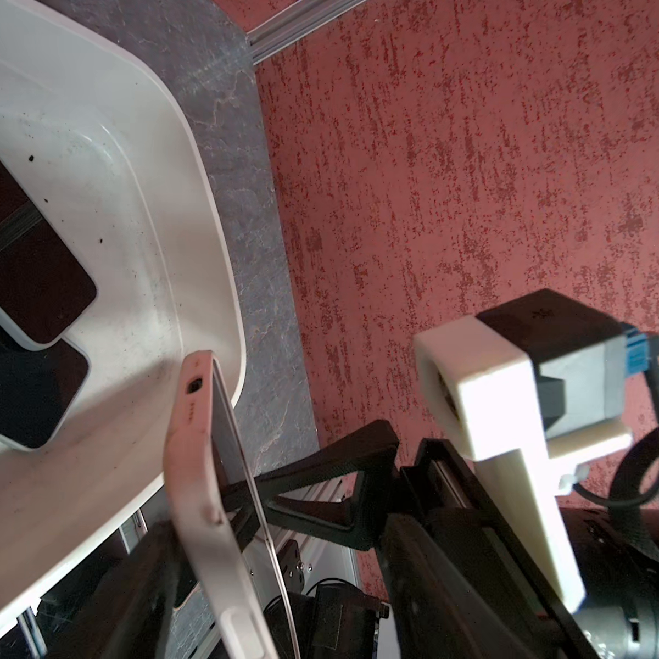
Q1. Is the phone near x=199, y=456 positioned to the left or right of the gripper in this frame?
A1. Left

